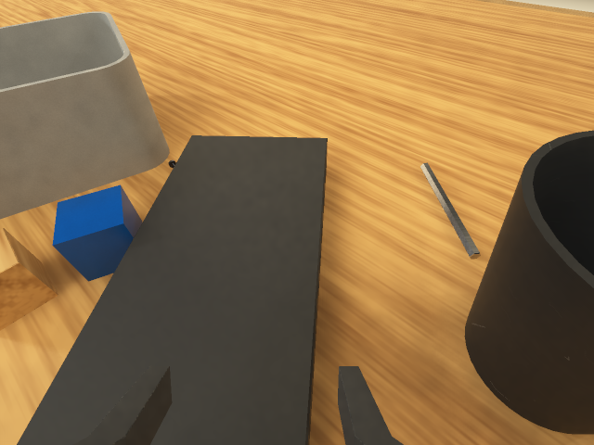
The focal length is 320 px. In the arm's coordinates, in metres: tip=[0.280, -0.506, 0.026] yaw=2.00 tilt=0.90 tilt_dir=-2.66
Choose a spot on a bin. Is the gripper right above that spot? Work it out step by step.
Bin: pixel (71, 111)
Where the gripper would land if it went straight down: (269, 415)
Gap right in the image ≈ -0.133 m
Gap up in the image ≈ 0.163 m
Image right, in the arm's axes = (cos(yaw), sin(yaw)) = (cos(2.00), sin(2.00)) = (-0.416, 0.909)
Image up, in the arm's axes = (-sin(yaw), cos(yaw)) = (-0.909, -0.416)
Move = gap right × image right + gap up × image up = -0.133 × (-0.416, 0.909) + 0.163 × (-0.909, -0.416) = (-0.093, -0.189) m
Target = tip + move = (0.280, -0.506) + (-0.093, -0.189) = (0.187, -0.695) m
Distance to move = √((-0.093)² + (-0.189)²) = 0.211 m
Lined up (within 0.02 m)? 0.211 ≥ 0.02, so no
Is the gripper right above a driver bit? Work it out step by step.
Driver bit: pixel (451, 212)
Where the gripper would land if it went straight down: (269, 415)
Gap right in the image ≈ 0.107 m
Gap up in the image ≈ 0.115 m
Image right, in the arm's axes = (cos(yaw), sin(yaw)) = (cos(2.00), sin(2.00)) = (-0.416, 0.909)
Image up, in the arm's axes = (-sin(yaw), cos(yaw)) = (-0.909, -0.416)
Move = gap right × image right + gap up × image up = 0.107 × (-0.416, 0.909) + 0.115 × (-0.909, -0.416) = (-0.149, 0.049) m
Target = tip + move = (0.280, -0.506) + (-0.149, 0.049) = (0.131, -0.457) m
Distance to move = √((-0.149)² + 0.049²) = 0.157 m
Lined up (within 0.02 m)? 0.157 ≥ 0.02, so no
